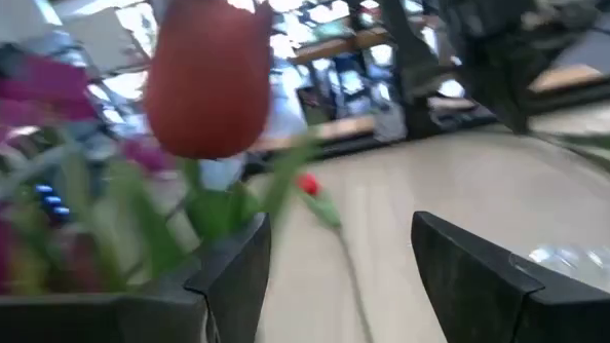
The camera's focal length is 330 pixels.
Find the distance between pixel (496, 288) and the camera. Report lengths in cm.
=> The depth is 6.4 centimeters.
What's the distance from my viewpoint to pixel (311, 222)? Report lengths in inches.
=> I'd estimate 20.4 inches.
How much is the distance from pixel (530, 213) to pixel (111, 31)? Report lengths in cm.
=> Around 444.3 centimeters, point to point.
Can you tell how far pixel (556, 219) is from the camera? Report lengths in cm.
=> 37.9 centimeters, roughly.
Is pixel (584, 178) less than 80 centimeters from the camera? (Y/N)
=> Y
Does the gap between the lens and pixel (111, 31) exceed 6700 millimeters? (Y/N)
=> N
